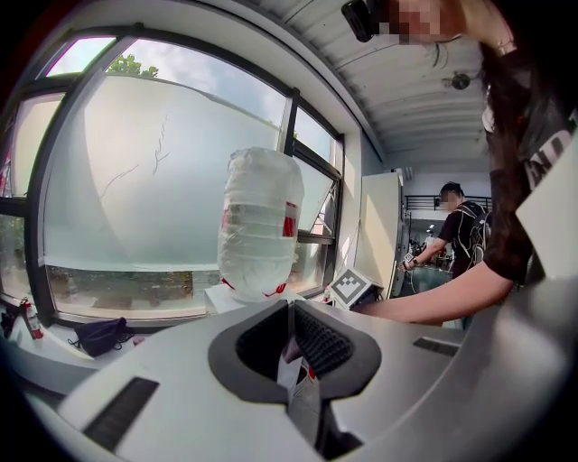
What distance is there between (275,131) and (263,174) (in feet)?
3.339

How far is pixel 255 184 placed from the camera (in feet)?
1.115

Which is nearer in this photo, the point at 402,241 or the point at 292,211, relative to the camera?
the point at 292,211

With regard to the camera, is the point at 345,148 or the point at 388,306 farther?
the point at 345,148

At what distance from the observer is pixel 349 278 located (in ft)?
0.801

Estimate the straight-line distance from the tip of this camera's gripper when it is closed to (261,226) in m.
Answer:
0.261

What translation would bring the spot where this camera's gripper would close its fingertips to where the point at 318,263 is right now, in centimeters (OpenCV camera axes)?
(34.4, 33.7, 160.5)

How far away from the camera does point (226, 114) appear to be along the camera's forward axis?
2.481ft

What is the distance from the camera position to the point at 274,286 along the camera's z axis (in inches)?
15.73

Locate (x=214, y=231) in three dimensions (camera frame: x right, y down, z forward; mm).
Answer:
(-497, -9, 821)

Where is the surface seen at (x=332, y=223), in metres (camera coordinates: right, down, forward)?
(0.522, -0.119, 1.663)

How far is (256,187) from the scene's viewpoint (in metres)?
0.341

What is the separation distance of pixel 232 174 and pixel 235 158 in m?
0.055

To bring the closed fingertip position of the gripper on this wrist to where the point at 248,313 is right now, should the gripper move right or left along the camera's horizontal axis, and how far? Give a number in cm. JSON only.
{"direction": "left", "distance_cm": 3.6}

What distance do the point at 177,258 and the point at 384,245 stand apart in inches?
68.66

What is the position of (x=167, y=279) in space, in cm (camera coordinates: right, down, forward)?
(-77.0, 29.1, 65.7)

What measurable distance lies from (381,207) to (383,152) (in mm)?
1534

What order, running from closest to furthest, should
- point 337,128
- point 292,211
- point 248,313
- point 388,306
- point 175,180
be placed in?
point 248,313 → point 388,306 → point 292,211 → point 175,180 → point 337,128

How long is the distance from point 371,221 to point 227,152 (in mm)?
1498

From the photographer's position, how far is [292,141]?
1069mm

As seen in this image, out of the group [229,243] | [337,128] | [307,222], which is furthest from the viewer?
[337,128]

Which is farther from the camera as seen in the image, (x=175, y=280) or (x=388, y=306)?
(x=175, y=280)

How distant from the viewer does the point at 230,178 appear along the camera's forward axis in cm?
35.9

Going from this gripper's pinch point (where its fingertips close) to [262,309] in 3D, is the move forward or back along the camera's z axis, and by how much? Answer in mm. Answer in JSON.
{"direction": "back", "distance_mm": 20}

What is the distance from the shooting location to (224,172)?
82.3cm

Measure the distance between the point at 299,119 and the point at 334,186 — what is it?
898 millimetres

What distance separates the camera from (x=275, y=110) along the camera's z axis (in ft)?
3.313
